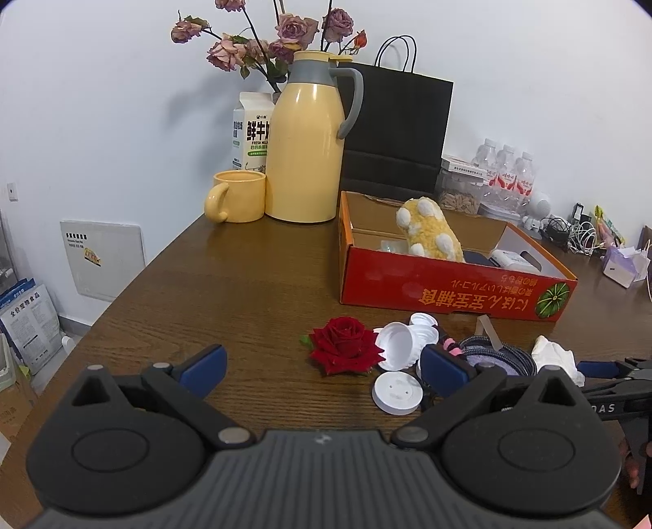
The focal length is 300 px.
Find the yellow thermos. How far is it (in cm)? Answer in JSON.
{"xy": [306, 142], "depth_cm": 47.4}
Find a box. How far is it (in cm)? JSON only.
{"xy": [448, 285], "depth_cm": 31.4}
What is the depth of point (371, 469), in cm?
4.9
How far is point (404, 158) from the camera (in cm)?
61.6
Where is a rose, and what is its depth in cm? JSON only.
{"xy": [344, 344], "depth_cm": 23.4}
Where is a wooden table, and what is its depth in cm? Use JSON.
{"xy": [204, 293], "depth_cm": 32.6}
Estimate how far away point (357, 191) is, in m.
0.656
